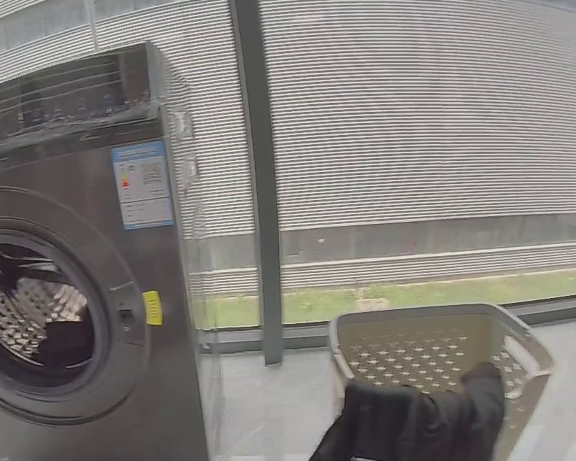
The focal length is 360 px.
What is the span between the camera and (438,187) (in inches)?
47.03

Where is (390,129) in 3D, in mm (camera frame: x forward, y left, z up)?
(1120, -314, 302)

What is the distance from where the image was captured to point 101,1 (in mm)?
924

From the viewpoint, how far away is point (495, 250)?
1323mm

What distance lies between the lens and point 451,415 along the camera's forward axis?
19.46 inches

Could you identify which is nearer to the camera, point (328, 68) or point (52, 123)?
point (52, 123)

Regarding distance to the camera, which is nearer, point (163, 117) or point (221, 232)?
point (163, 117)

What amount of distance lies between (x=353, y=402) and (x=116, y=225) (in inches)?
16.79

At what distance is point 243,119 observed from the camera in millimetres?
1044

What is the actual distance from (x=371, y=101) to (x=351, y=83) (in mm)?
79

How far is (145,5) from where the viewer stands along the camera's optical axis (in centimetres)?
94.7

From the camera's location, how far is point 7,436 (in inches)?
20.72

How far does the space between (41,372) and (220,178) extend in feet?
2.375

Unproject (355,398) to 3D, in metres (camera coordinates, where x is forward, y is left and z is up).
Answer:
(0.510, -0.108, -0.240)

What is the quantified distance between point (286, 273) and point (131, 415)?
746 mm

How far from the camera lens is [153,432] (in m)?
0.559

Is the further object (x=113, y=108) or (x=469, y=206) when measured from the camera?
(x=469, y=206)
